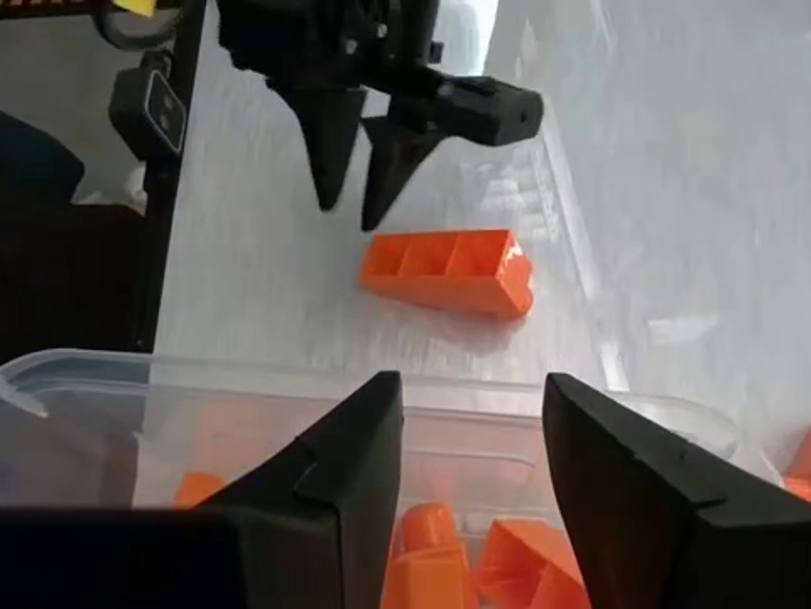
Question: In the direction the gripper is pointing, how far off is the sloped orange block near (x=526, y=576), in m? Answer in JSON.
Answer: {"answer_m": 0.081}

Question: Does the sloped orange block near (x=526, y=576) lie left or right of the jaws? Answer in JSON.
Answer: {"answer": "right"}

